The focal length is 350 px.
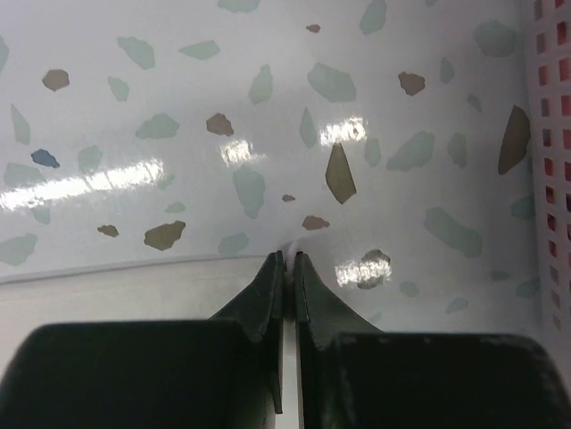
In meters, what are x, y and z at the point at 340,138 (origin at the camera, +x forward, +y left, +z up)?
(0.144, -0.020, 0.034)

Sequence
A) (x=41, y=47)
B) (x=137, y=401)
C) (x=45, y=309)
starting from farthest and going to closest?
(x=45, y=309)
(x=41, y=47)
(x=137, y=401)

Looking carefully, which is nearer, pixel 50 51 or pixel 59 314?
pixel 50 51

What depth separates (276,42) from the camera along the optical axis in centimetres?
13.6

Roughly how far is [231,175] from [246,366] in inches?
4.24

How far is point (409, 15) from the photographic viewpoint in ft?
0.443

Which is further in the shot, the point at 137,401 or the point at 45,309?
the point at 45,309

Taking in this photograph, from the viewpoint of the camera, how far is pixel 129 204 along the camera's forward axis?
0.482ft

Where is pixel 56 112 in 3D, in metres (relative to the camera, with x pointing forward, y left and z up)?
(0.138, 0.094, 0.043)

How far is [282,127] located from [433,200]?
71 mm

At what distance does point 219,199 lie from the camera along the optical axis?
0.485 feet

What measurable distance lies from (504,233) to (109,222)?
172 millimetres

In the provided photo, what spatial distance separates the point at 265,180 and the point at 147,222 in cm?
5.3

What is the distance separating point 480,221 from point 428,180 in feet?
0.100

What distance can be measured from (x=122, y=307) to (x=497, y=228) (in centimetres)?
17.1

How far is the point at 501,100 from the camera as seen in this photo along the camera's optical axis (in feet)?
0.468

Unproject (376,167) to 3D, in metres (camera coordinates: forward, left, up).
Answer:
(0.147, -0.035, 0.022)

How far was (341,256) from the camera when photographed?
0.155 m

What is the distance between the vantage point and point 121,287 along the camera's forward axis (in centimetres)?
15.5

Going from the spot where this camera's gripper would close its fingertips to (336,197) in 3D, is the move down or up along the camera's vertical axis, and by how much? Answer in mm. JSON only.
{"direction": "up", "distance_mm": 27}

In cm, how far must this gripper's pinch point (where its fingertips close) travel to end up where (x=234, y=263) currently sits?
2.5

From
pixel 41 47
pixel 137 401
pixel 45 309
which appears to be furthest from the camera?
pixel 45 309

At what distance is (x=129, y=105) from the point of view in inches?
5.47

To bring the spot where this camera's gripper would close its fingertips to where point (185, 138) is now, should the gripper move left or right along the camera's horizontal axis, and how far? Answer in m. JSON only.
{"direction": "left", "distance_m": 0.042}

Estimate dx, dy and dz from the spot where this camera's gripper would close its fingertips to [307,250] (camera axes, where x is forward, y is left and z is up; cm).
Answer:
(0.4, -0.8, 0.5)

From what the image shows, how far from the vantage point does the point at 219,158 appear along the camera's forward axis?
14.4cm

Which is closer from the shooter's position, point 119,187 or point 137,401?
point 137,401
